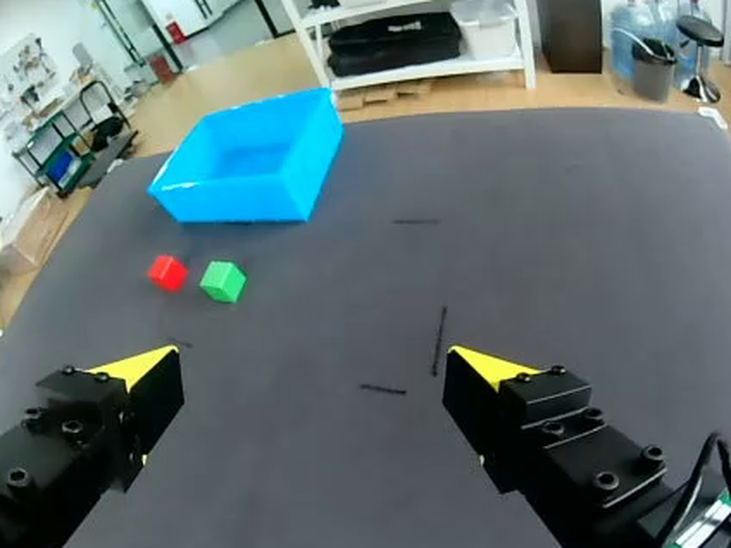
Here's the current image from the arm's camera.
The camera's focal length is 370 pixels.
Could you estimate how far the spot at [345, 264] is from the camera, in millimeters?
~347 mm
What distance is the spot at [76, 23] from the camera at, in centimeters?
~259.6 cm
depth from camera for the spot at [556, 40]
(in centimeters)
~136.0 cm
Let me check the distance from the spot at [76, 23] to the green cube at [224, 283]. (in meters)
~5.052 m
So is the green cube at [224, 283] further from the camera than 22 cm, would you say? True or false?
True
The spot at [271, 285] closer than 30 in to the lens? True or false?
True
